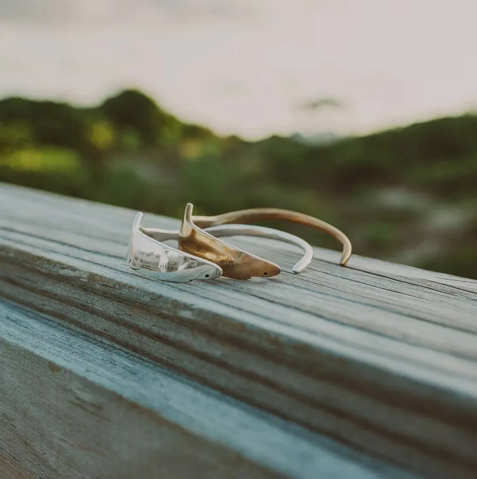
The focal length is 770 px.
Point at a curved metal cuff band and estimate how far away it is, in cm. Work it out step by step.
Position in the image: (244, 232)
Opposite edges: (140, 229), (311, 247)
Size in the image = √((311 - 140)² + (247 - 229)²) = 172 px
True size ≈ 5.7 cm
Distance from the camera = focal length · true size / size in the image = 770 · 5.7 / 172 = 25.5 cm
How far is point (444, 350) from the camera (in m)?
0.160
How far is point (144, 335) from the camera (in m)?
0.175
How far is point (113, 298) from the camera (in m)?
0.183
